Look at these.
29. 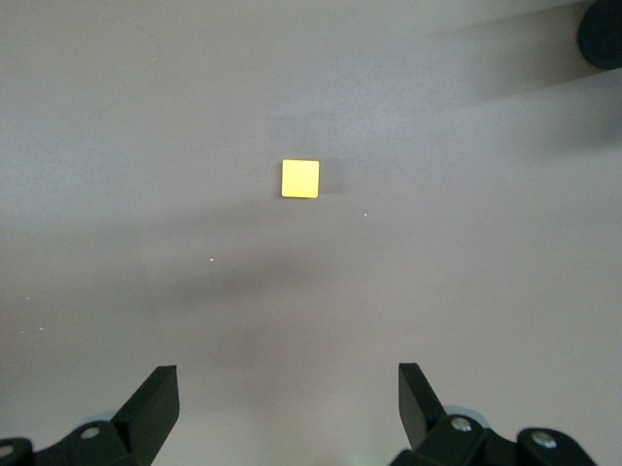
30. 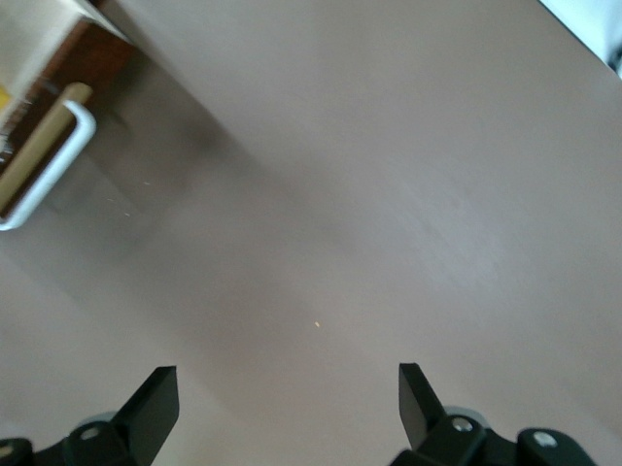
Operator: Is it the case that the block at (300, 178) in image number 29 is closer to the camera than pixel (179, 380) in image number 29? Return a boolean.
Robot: true
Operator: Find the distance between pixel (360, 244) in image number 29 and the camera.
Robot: approximately 57.7 cm
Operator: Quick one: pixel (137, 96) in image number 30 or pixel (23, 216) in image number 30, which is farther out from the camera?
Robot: pixel (137, 96) in image number 30
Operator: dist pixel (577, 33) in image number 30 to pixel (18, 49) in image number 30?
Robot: approximately 63.3 cm
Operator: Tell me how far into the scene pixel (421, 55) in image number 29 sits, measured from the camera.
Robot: approximately 52.0 cm
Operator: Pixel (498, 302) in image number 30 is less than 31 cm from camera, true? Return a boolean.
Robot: false
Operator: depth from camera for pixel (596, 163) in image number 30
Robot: approximately 46.5 cm
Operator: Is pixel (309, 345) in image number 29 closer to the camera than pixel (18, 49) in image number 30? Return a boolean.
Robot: false
